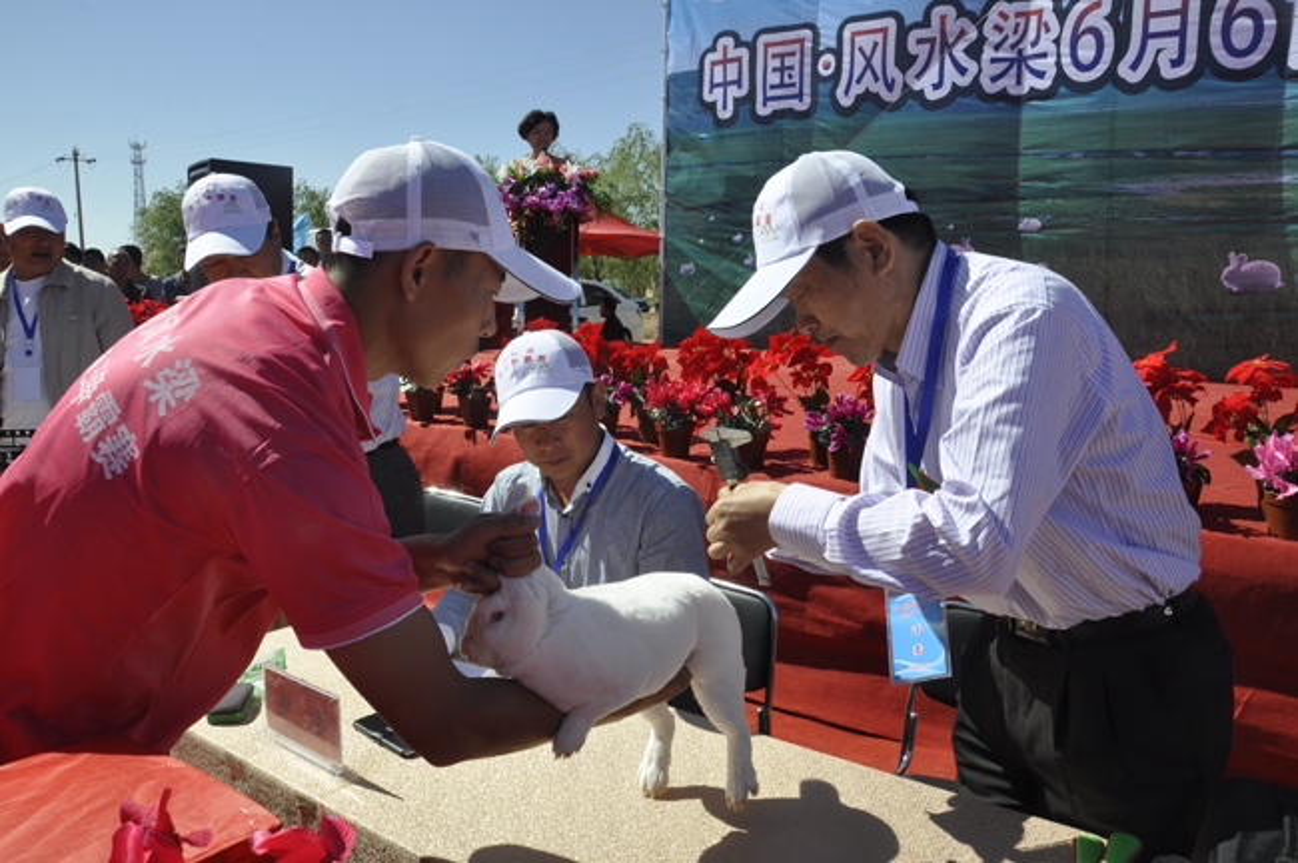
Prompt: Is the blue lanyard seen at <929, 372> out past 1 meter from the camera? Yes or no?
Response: yes

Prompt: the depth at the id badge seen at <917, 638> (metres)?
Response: 1.58 meters

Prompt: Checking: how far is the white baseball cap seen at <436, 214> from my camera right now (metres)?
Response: 1.13 meters

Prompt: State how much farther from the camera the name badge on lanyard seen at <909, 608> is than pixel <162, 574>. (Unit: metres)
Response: 0.58 meters

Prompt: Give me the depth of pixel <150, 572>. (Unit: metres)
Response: 1.03 meters

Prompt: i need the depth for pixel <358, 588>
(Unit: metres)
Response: 0.99 meters

